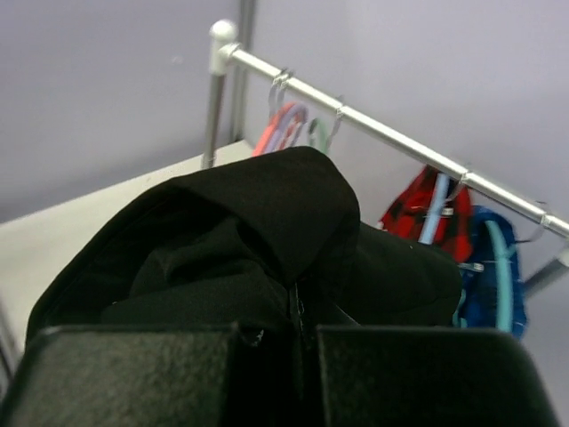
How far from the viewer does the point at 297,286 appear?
106 mm

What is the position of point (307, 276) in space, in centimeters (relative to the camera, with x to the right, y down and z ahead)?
(0.6, 1.9, 11.4)

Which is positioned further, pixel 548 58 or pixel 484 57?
pixel 484 57

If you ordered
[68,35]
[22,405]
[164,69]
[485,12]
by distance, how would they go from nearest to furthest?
[22,405] < [485,12] < [68,35] < [164,69]

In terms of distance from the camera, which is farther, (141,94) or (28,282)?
(141,94)

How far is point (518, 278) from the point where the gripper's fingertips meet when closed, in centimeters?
38.4

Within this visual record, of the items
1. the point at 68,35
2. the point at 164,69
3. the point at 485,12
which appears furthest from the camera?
the point at 164,69

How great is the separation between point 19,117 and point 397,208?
2.474ft

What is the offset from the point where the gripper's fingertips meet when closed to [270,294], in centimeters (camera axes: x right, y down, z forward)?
(-0.3, 0.2, -5.3)

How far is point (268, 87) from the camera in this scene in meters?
0.923

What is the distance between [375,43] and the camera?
2.078ft

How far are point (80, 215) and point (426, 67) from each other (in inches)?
31.37

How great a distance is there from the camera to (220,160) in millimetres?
1028

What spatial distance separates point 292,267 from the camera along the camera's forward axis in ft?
0.412

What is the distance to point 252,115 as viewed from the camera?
3.380 ft

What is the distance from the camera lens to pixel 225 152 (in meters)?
1.055

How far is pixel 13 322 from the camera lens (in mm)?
635

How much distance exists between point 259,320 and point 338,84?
2.409ft

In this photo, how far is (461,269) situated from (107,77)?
0.769m

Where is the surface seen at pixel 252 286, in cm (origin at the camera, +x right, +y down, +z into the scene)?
(-1.0, 2.0, 10.1)

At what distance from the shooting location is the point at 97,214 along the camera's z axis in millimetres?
823

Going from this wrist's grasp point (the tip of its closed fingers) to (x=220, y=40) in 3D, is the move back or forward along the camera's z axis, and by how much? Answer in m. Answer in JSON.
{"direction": "forward", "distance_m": 0.279}

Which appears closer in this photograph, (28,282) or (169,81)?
(28,282)

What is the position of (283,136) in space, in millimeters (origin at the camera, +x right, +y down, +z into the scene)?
(-7, -113, 489)

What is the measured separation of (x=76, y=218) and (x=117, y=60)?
0.369 meters

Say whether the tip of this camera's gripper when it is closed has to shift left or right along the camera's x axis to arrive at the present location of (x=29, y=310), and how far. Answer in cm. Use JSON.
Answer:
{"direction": "left", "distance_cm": 49.0}

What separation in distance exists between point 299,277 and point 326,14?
71.6 centimetres
